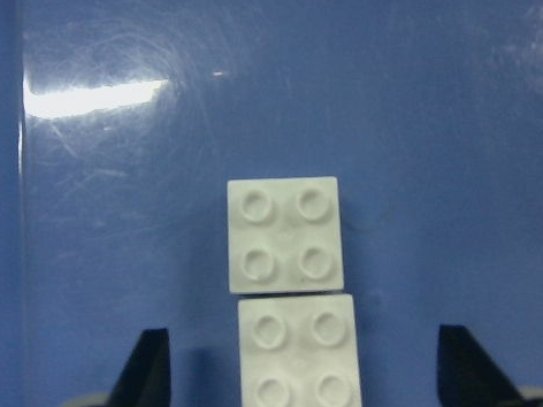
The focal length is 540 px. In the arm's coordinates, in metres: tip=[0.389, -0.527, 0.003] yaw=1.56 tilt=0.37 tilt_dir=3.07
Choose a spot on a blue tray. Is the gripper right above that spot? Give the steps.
Blue tray: at (412, 40)
Where the gripper would land: (301, 347)
Error right in the image: about 0.042 m
Error up in the image: about 0.098 m
Image right, in the arm's axes = (cos(yaw), sin(yaw)) = (cos(1.56), sin(1.56)) = (0.011, 1.000)
Image up, in the arm's axes = (-sin(yaw), cos(yaw)) = (-1.000, 0.011)
Move = error right * image right + error up * image up = 0.042 * (0.011, 1.000) + 0.098 * (-1.000, 0.011) = (-0.098, 0.043) m
Goal = tip + move = (0.389, -0.527) + (-0.098, 0.043) = (0.291, -0.484) m
Distance to move = sqrt((-0.098)^2 + 0.043^2) = 0.107 m
Lined up (within 0.02 m)? 0.107 >= 0.02, so no
